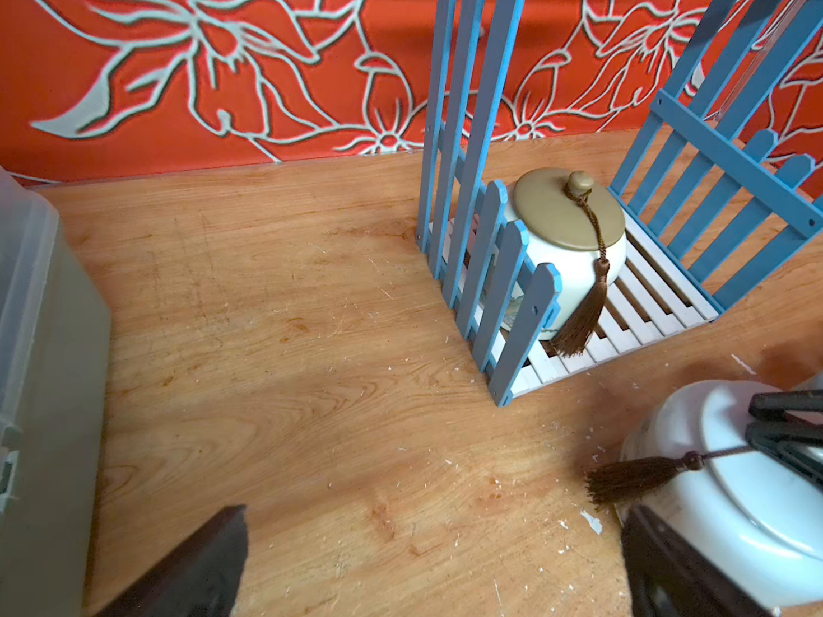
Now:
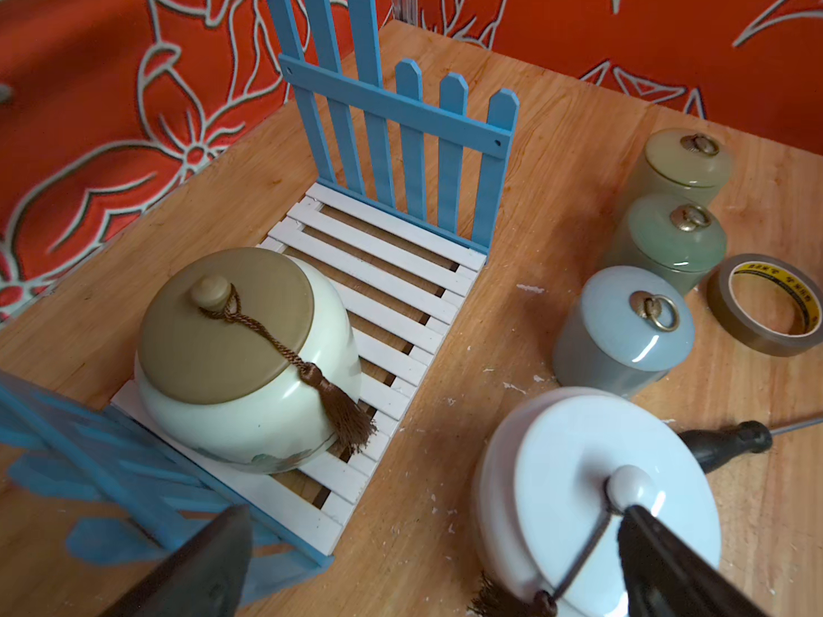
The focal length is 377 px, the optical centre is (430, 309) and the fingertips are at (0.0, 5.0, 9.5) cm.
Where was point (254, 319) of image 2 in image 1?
[593, 212]
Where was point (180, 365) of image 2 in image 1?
[537, 207]
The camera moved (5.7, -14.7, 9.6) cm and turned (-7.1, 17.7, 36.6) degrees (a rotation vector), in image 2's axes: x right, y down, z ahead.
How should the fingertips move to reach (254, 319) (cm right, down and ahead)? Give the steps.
In image 1: (593, 212)
Lens distortion: small
With the camera's turn undone = (593, 212) rotated by (7.1, -17.7, -36.6) degrees = (378, 126)
Disparity in y = 126 - 319 = -193 px
Pixels from centre = 126 - 309 = -183 px
Depth = (focal length * move down - pixels from centre * move ahead) / disparity = (377 * (-14.7) - (-183) * 9.6) / (-193) = (-5541.9 - (-1756.8)) / (-193) = -3785.1 / (-193) = 19.6 cm
Right of the camera = (x - centre x) * depth / focal length = (254 - 430) * 19.6 / 377 = -9.2 cm
Down from the camera = (y - centre y) * depth / focal length = (319 - 309) * 19.6 / 377 = 0.5 cm
From the fingertips = (right, down, depth) - fingertips = (-9.2, 0.5, 19.6) - (0.0, 5.0, 9.5) = (-9.2, -4.5, 10.1) cm
Between the fingers? no
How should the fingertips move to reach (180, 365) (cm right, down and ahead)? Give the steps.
In image 1: (537, 207)
Lens distortion: small
With the camera's turn undone = (537, 207) rotated by (7.1, -17.7, -36.6) degrees = (328, 150)
Disparity in y = 150 - 365 = -215 px
Pixels from centre = 150 - 309 = -159 px
Depth = (focal length * move down - pixels from centre * move ahead) / disparity = (377 * (-14.7) - (-159) * 9.6) / (-215) = (-5541.9 - (-1526.4)) / (-215) = -4015.5 / (-215) = 18.7 cm
Right of the camera ~ -12.4 cm
Down from the camera ~ 2.6 cm
From the fingertips = (right, down, depth) - fingertips = (-12.4, 2.6, 18.7) - (0.0, 5.0, 9.5) = (-12.4, -2.4, 9.2) cm
Between the fingers? no
